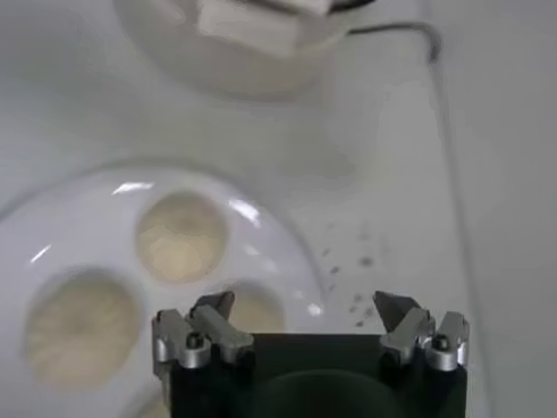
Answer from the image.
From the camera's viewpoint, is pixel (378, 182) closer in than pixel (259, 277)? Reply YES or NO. NO
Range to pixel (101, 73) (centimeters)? 36.2
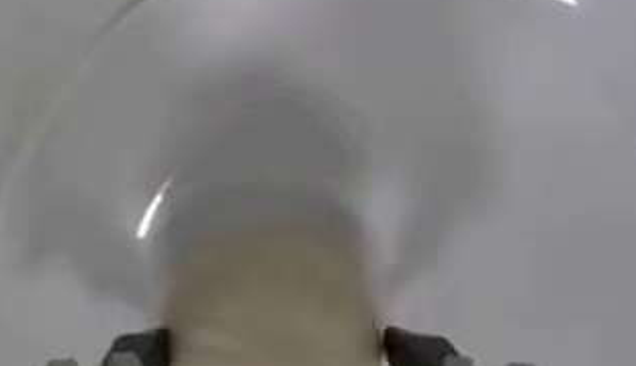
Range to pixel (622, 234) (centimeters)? 27.1
